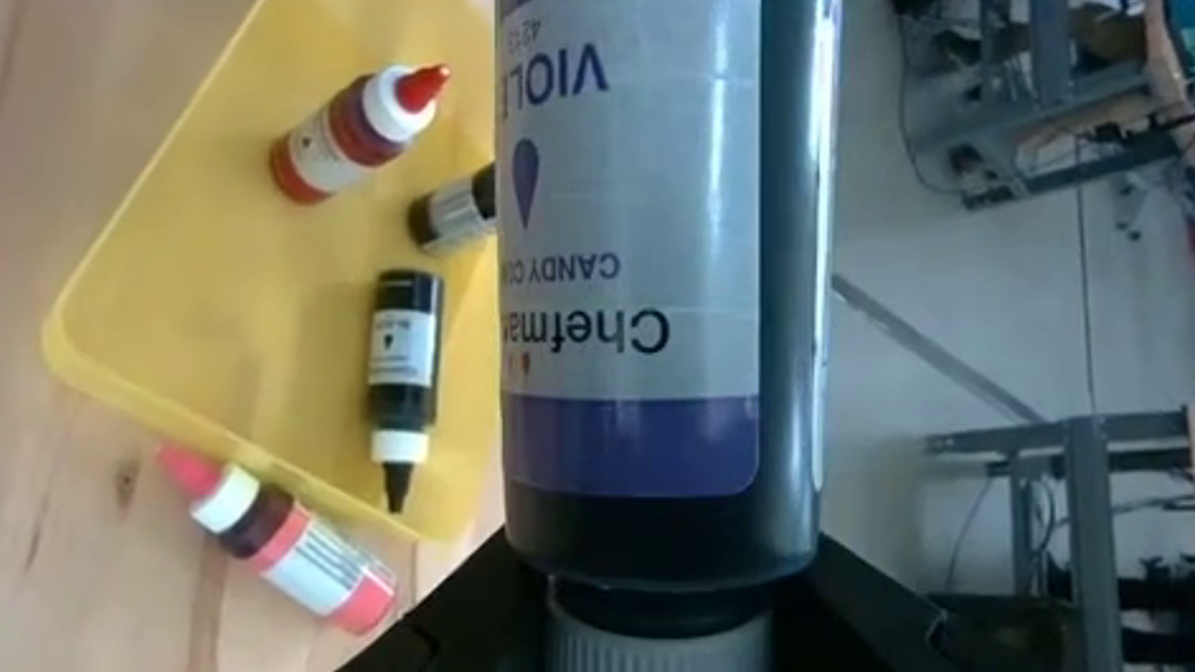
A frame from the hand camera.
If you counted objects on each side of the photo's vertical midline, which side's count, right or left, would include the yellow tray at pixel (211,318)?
left
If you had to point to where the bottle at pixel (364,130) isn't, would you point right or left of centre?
right
